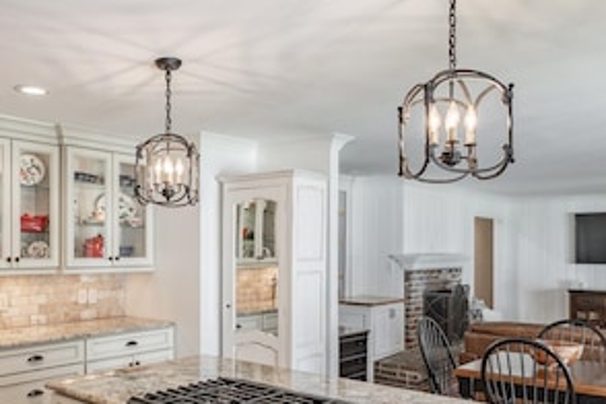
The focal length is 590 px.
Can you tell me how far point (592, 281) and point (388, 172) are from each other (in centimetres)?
520

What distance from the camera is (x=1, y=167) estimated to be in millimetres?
3813

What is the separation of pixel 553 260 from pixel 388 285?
4460mm

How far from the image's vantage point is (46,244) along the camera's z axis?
4.02 meters

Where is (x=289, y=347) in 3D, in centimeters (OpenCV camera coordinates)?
(-11, 105, 419)

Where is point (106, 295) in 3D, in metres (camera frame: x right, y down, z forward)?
(-1.66, 0.78, 4.71)

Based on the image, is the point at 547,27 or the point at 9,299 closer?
the point at 547,27

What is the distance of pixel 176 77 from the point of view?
10.2 feet

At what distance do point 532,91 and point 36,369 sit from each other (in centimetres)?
344

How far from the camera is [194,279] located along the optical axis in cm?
435

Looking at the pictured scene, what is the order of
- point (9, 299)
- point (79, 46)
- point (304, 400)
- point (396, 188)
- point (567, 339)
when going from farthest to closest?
point (396, 188) → point (567, 339) → point (9, 299) → point (79, 46) → point (304, 400)

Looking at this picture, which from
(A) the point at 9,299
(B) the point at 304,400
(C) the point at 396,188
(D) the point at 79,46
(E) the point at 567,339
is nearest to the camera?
(B) the point at 304,400

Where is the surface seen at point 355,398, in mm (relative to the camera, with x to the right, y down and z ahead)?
(192, 758, 2241)

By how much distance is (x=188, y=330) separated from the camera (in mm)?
4365

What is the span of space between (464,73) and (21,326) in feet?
11.7

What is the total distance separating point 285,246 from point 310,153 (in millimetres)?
878

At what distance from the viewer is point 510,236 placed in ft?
35.4

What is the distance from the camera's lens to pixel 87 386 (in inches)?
90.4

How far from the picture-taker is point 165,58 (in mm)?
2805

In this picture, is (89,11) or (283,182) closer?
(89,11)

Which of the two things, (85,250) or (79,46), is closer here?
(79,46)

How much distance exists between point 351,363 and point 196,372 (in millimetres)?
3646

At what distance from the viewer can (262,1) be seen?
2.25 meters
